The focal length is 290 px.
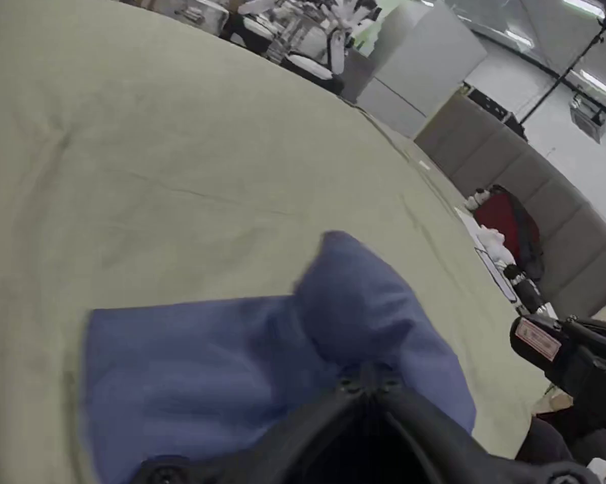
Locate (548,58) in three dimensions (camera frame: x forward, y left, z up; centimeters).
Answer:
(432.9, -576.5, 475.0)

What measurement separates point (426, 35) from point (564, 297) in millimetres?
3062

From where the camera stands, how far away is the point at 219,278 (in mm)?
207

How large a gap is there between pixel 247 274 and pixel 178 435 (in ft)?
0.439

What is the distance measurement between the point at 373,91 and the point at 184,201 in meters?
3.277

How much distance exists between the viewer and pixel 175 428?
4.18 inches

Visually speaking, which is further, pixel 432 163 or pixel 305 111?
pixel 432 163

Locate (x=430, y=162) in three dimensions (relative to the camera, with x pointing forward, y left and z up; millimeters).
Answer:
(1119, -536, 347)

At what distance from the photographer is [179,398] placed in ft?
0.408

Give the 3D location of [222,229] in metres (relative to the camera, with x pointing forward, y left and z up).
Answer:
(0.242, 0.068, 0.010)

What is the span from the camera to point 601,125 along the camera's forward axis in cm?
352.1

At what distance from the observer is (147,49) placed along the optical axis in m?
0.422

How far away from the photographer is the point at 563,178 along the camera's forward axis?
69.6 centimetres

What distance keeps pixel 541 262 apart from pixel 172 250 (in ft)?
3.222

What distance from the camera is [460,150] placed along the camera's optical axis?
3.488 feet

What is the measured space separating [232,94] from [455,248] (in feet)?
1.733

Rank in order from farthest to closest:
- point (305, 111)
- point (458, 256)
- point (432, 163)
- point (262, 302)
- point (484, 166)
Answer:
point (432, 163), point (484, 166), point (305, 111), point (458, 256), point (262, 302)

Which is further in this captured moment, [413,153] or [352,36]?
[352,36]

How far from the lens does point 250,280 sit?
221 mm

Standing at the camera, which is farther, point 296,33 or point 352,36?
point 296,33

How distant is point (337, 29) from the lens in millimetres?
2389

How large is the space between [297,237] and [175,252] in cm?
12.5

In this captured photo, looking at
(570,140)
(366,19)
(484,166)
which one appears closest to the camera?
(484,166)
